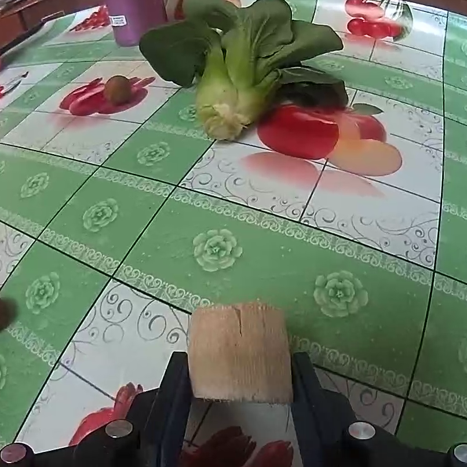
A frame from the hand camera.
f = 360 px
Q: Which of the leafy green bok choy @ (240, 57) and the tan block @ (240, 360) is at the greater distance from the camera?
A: the leafy green bok choy
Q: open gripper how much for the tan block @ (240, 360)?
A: 2.9 centimetres
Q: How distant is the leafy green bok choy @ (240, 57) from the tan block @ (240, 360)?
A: 17.5 centimetres
